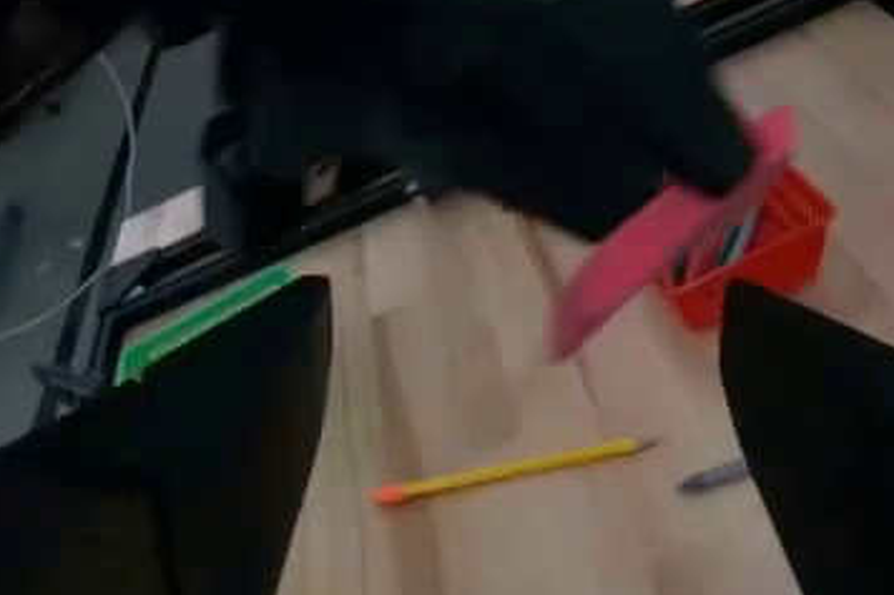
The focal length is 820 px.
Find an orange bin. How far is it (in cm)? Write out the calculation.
Location: (777, 264)
Endpoints: (686, 320), (828, 200)
Size in the image = sqrt((828 - 686)^2 + (320 - 200)^2) = 186 px
Real size: about 10.8 cm
Distance from the camera = focal length * real size / size in the image = 820 * 10.8 / 186 = 47.6 cm
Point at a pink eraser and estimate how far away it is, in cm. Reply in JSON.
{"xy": [681, 214], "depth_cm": 11.6}
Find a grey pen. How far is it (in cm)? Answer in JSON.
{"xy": [727, 475], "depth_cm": 43.3}
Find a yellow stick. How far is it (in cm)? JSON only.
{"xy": [393, 493], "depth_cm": 50.4}
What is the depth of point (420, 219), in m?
0.702
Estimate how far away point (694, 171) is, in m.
0.115
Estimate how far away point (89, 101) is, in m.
3.657
